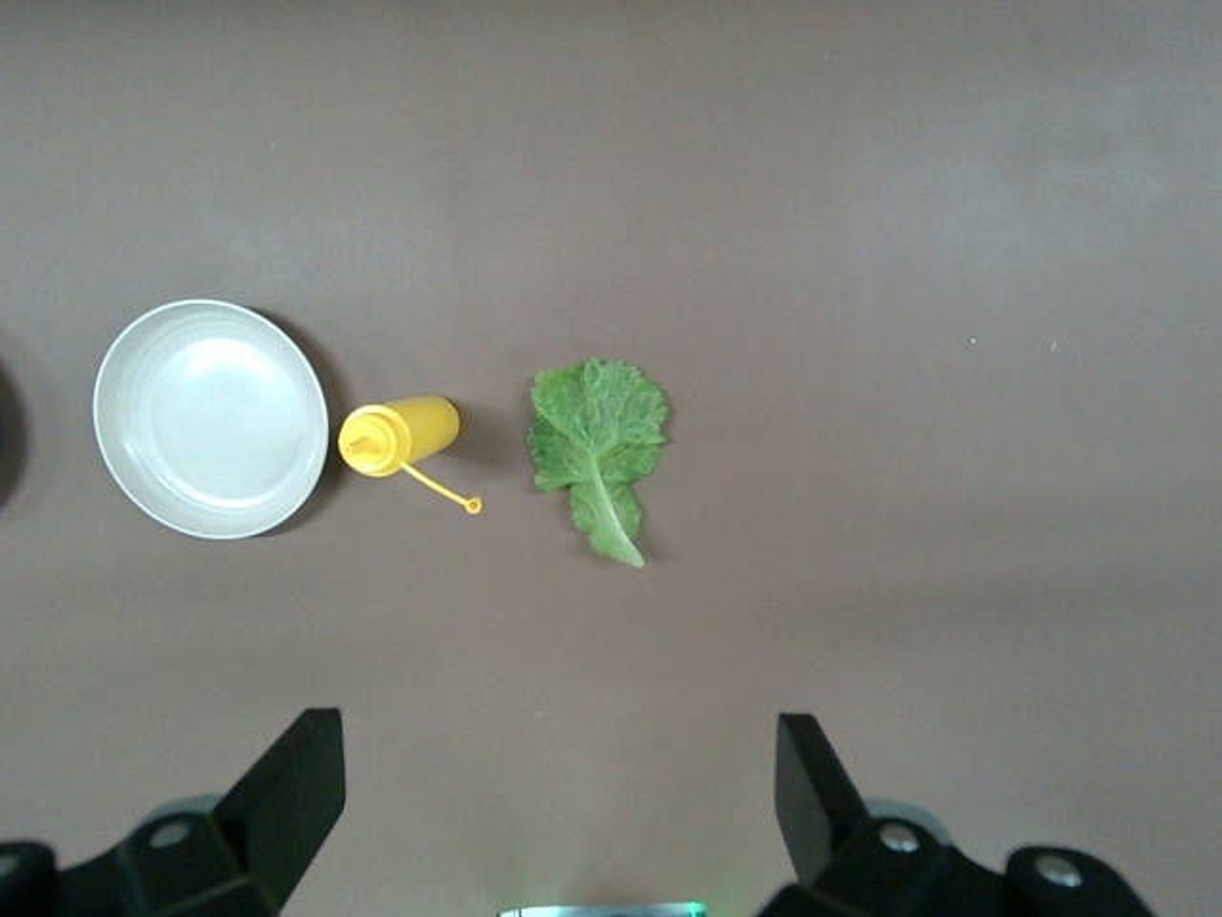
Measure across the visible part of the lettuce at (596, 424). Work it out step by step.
Physical span: about 14.0 cm
Opposite edges: (579, 530), (607, 362)
Span in pixels = sqrt((607 - 579)^2 + (530 - 362)^2) = 170 px
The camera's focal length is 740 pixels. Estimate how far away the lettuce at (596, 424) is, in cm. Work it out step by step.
Depth = focal length * physical span / span in pixels = 740 * 14.0 / 170 = 60.9 cm
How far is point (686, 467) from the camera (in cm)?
62.2
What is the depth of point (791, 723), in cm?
14.6
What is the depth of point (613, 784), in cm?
67.2
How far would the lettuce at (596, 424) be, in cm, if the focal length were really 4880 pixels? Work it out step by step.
Depth = focal length * physical span / span in pixels = 4880 * 14.0 / 170 = 401.9 cm
